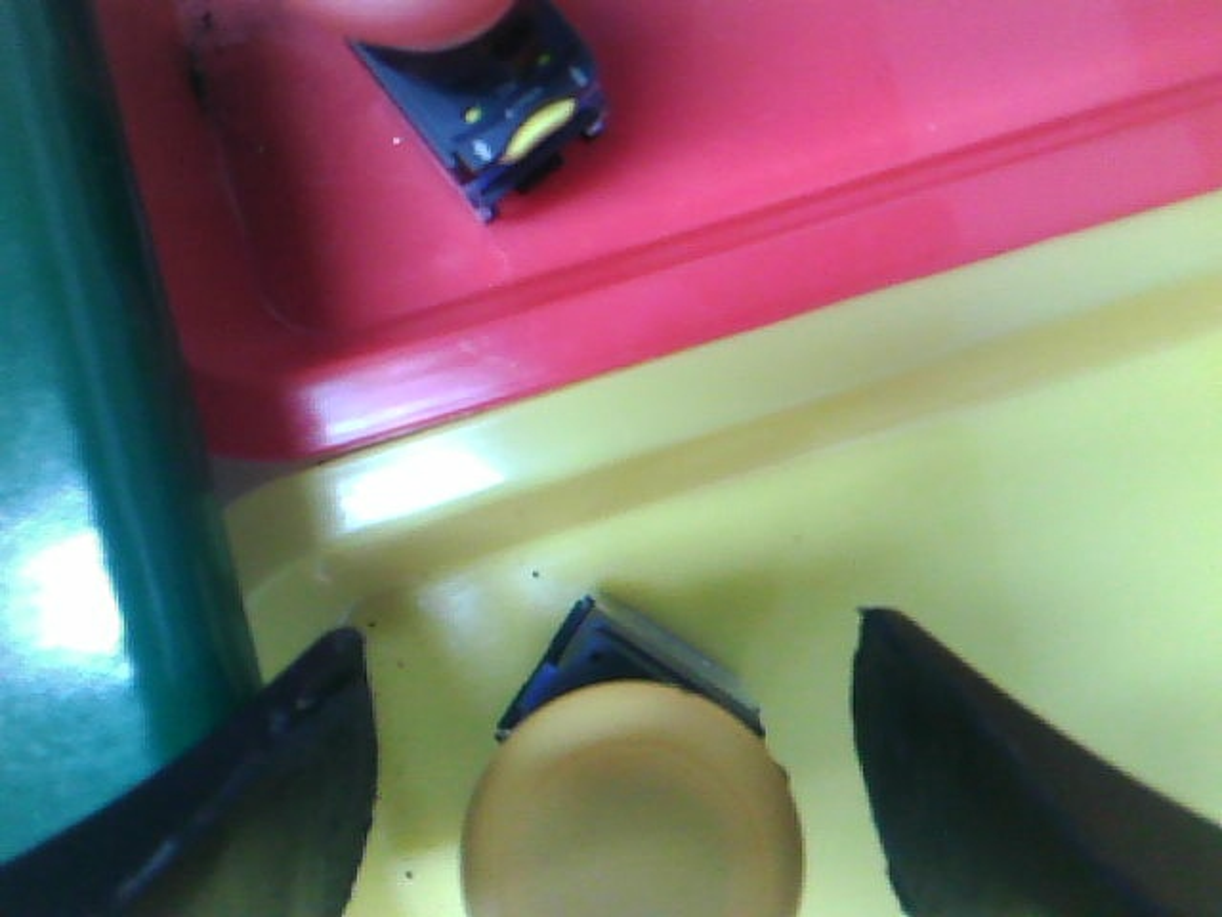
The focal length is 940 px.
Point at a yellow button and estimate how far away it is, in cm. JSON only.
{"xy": [631, 803], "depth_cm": 10.5}
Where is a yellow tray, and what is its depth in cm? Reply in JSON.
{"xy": [978, 449], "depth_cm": 18.4}
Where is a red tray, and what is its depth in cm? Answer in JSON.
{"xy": [804, 153], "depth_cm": 18.7}
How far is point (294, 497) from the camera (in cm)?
15.3
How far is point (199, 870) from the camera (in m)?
0.069
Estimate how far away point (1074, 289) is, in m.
0.155
